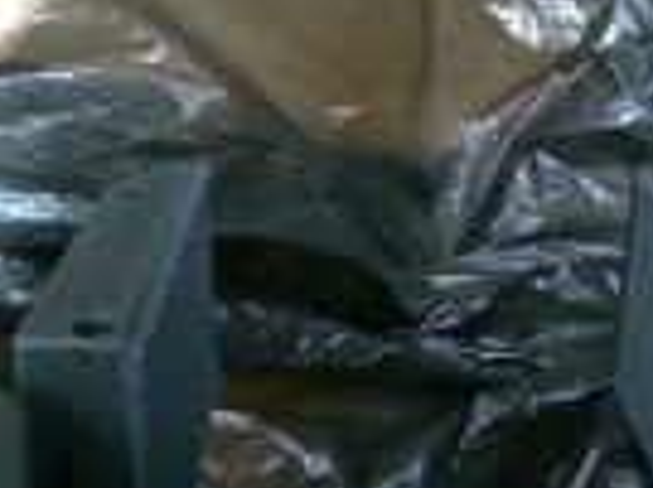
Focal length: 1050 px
Range to pixel (162, 7) (millimetres)? Tell me briefly.
Somewhere near 125 millimetres.
Range to pixel (74, 137) (millimetres)? Tell me briefly.
Somewhere near 109 millimetres.
Range to pixel (384, 311) (millimetres)? Tell me briefly.
Somewhere near 126 millimetres.
